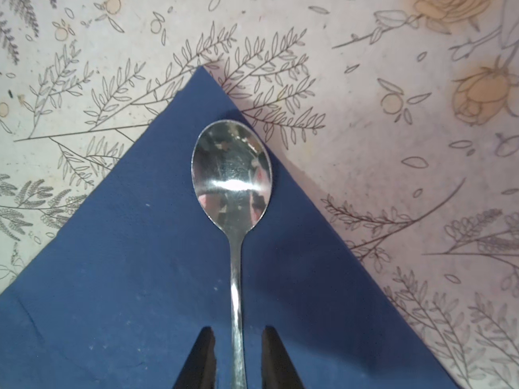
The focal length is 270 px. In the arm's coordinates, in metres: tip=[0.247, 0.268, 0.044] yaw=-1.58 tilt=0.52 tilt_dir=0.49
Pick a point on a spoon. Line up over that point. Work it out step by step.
Spoon: at (230, 158)
Spot straight below the gripper: (251, 308)
Gap right in the picture ~ -0.007 m
Gap up in the picture ~ 0.063 m
Picture right, in the arm's axes = (cos(yaw), sin(yaw)) = (cos(-1.58), sin(-1.58)) = (-0.009, -1.000)
Picture up, in the arm's axes = (-sin(yaw), cos(yaw)) = (1.000, -0.009)
Move = gap right * picture right + gap up * picture up = -0.007 * (-0.009, -1.000) + 0.063 * (1.000, -0.009) = (0.063, 0.006) m
New position = tip + move = (0.247, 0.268) + (0.063, 0.006) = (0.310, 0.274) m
Distance to move = sqrt(0.063**2 + 0.006**2) = 0.063 m
Lined up already (within 0.02 m)? 0.063 >= 0.02, so no
